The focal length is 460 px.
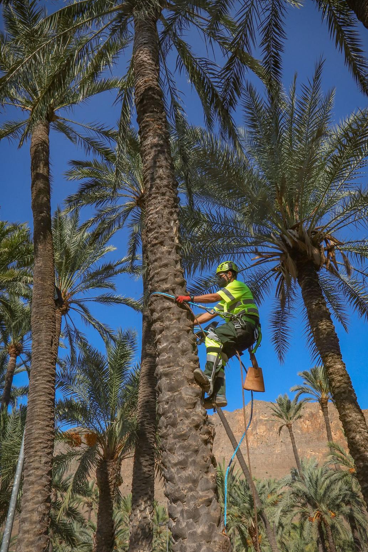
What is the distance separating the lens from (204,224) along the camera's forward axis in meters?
11.4

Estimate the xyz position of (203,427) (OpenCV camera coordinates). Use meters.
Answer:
(0.17, 1.30, 3.87)

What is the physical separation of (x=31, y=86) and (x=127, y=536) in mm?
34792

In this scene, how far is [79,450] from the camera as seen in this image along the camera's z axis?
15.5 m

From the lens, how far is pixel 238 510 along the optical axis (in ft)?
90.1

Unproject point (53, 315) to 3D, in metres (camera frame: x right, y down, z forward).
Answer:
(-2.82, 0.87, 9.94)

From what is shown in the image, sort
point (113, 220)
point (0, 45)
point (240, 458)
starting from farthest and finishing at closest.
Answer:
point (113, 220) > point (0, 45) > point (240, 458)

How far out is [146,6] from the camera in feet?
23.8

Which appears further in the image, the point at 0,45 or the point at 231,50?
the point at 0,45

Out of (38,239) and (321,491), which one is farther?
(321,491)

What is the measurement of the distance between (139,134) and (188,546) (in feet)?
15.5

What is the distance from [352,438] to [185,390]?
18.9 feet

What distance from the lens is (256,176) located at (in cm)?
1089

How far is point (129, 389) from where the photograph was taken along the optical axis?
15990 millimetres

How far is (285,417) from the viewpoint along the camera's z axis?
1235 inches

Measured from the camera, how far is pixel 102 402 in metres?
15.6

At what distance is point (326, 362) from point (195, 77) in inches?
254

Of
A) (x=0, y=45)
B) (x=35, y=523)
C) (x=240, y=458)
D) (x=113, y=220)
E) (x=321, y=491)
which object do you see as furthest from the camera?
(x=321, y=491)

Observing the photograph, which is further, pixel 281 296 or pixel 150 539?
pixel 281 296

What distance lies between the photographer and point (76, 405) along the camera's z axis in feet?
52.3

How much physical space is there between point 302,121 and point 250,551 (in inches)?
1199

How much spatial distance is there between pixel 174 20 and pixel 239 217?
191 inches

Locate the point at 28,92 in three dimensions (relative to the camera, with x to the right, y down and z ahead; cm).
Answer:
(-394, -465, 1193)
